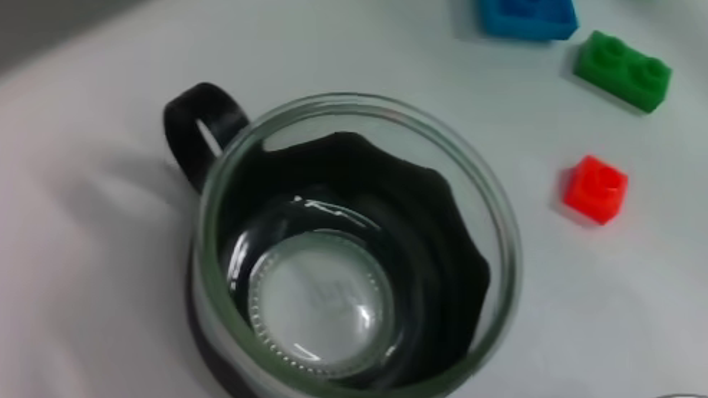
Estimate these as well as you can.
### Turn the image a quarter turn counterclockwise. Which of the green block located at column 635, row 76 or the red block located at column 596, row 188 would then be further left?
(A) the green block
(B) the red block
(A)

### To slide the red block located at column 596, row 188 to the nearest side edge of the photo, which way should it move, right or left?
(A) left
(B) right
(B)

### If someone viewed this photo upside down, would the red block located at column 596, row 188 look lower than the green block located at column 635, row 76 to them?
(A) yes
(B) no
(B)

